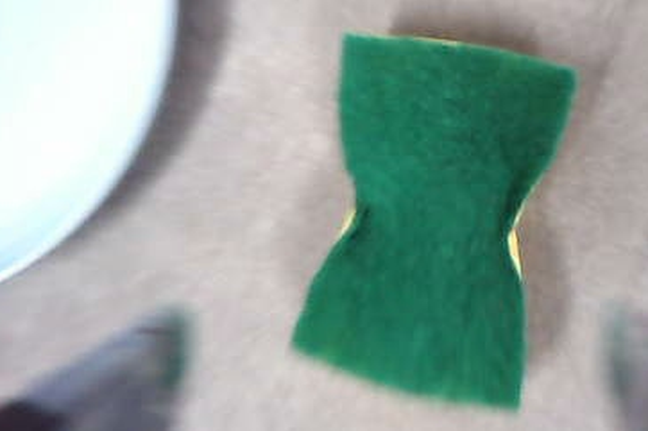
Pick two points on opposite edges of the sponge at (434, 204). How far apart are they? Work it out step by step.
Real size ≈ 9.9 cm
Edge pixels: (403, 390), (462, 43)
Size in pixels = √((462 - 403)² + (390 - 43)²) = 352 px
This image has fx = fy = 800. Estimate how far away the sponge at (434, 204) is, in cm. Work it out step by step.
Distance = focal length · real size / size in pixels = 800 · 9.9 / 352 = 22.5 cm
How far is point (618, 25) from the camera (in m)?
0.26
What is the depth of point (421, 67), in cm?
22.5
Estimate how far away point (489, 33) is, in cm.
26.1
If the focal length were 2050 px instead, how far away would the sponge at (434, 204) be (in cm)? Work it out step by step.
Distance = focal length · real size / size in pixels = 2050 · 9.9 / 352 = 57.7 cm
